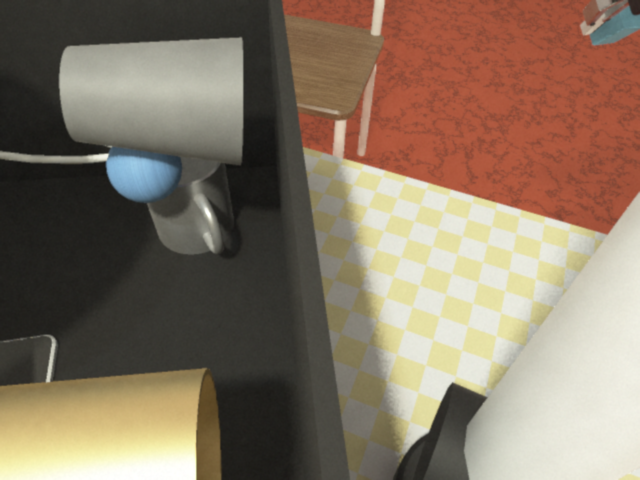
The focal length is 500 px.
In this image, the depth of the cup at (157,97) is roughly 315 mm.
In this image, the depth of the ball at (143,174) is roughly 370 mm.
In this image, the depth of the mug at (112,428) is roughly 203 mm.
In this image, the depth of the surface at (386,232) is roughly 522 mm.
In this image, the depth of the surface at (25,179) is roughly 550 mm.
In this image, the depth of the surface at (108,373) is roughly 413 mm.
